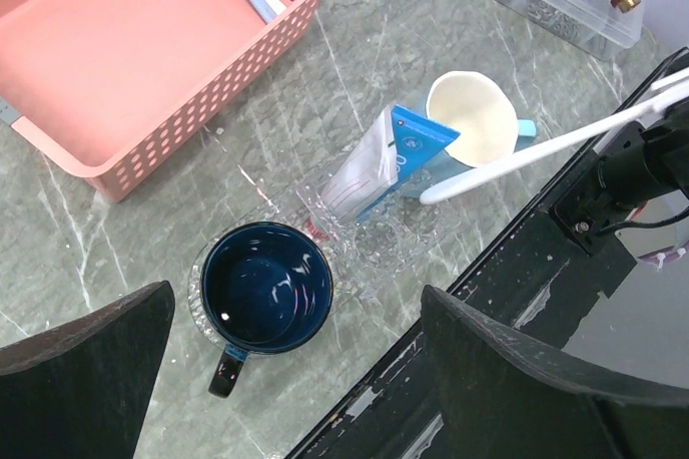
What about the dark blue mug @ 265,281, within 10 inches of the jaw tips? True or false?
true

